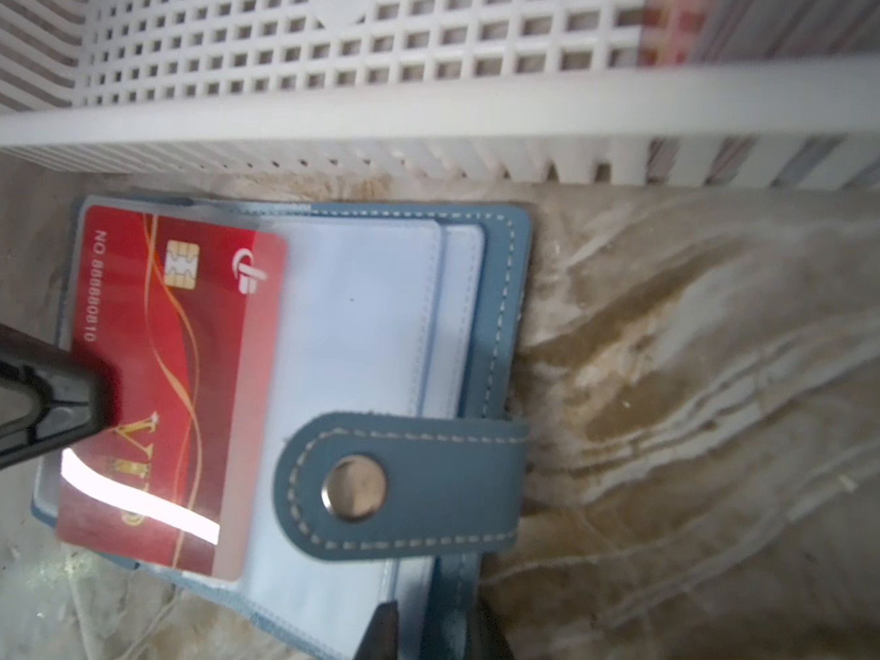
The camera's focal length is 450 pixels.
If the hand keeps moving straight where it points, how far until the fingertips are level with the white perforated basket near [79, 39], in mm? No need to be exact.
~143 mm
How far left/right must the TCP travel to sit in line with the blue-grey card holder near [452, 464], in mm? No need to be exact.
right 4 mm
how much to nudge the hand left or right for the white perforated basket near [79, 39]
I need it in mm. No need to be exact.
left 130 mm
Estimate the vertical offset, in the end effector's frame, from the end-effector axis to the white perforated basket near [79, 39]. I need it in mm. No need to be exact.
up 116 mm
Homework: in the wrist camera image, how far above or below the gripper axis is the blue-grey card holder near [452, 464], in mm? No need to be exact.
up 41 mm
